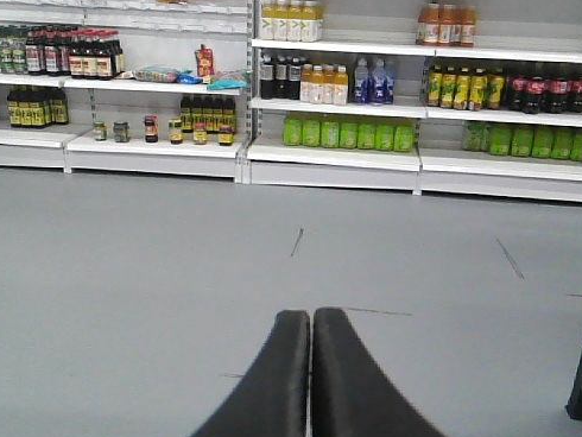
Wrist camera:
| sensor-to-pixel column 498, row 399 distance | 153 centimetres |
| pixel column 23, row 308 distance from viewpoint | 188 centimetres |
| pixel column 322, row 119 vs pixel column 403, row 372 nearer camera | Pixel column 403, row 372 |
